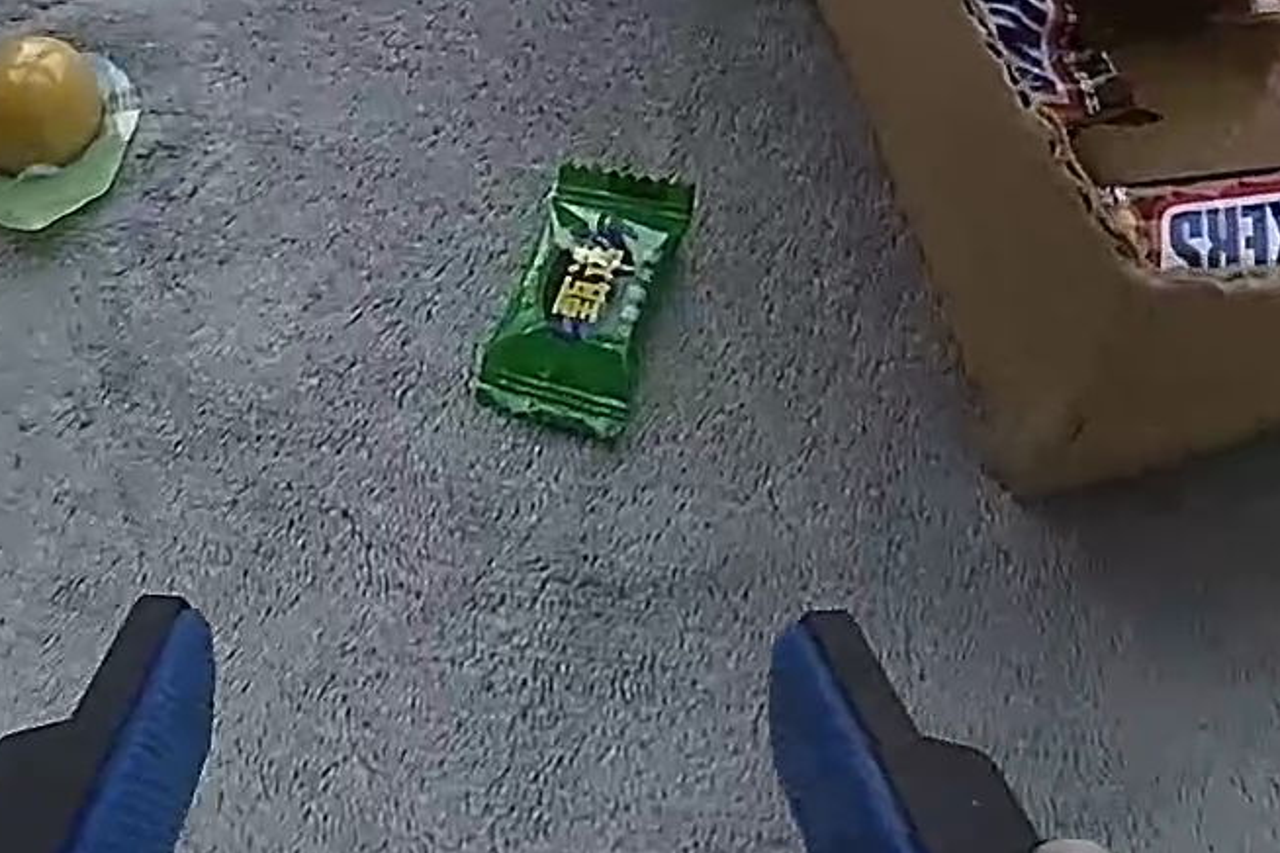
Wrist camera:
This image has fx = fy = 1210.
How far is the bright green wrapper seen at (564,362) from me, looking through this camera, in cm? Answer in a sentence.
The z-distance from the camera to the bright green wrapper seen at (564,362) is 19.1 centimetres.
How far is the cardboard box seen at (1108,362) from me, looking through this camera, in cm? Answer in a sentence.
The z-distance from the camera to the cardboard box seen at (1108,362) is 13.2 centimetres.
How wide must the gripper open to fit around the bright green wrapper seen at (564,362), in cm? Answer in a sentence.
Measured across, the bright green wrapper seen at (564,362) comes to 2.1 centimetres.
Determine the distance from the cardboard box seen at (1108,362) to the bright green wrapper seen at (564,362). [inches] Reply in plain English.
Straight-line distance, the cardboard box seen at (1108,362) to the bright green wrapper seen at (564,362): 3.4 inches.
